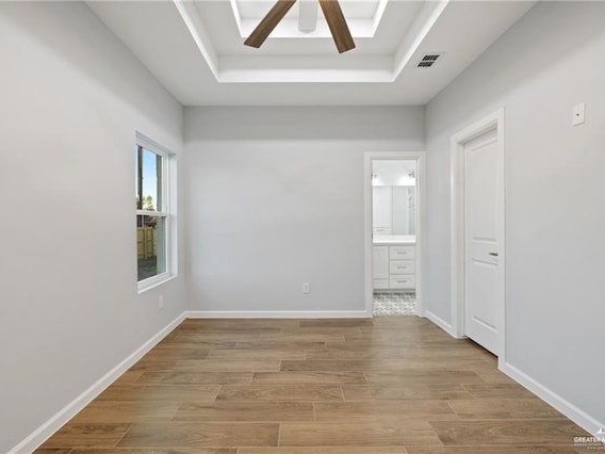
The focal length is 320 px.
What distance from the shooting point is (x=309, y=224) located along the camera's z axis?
13.0ft

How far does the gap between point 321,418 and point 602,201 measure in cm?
193

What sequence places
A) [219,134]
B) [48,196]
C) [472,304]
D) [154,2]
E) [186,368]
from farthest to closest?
[219,134]
[472,304]
[186,368]
[154,2]
[48,196]

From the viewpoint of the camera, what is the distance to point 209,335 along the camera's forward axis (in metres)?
3.33

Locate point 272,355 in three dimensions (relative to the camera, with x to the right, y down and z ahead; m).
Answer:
(-0.27, 1.13, 2.84)

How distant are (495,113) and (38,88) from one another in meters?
3.05

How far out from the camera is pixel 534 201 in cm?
218

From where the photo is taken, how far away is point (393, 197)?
5942 mm

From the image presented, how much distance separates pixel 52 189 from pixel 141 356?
1674 mm

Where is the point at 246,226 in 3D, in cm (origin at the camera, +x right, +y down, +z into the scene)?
(-69, -1, 393)

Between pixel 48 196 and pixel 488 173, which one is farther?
pixel 488 173

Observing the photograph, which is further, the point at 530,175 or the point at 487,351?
the point at 487,351

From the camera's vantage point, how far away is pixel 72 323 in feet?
6.24

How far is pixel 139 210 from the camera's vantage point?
293cm

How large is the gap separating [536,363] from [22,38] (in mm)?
3535

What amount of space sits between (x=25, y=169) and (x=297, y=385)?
209 centimetres

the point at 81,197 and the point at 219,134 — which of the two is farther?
the point at 219,134

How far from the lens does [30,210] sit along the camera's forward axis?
1602mm

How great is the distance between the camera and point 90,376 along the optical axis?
2.07 metres

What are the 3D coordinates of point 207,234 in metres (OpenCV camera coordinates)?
(-1.17, 0.10, 3.91)

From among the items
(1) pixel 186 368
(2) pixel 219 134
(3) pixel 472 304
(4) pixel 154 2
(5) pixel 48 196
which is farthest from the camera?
(2) pixel 219 134

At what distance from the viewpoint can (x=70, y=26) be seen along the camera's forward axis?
74.4 inches

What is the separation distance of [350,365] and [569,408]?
1369mm
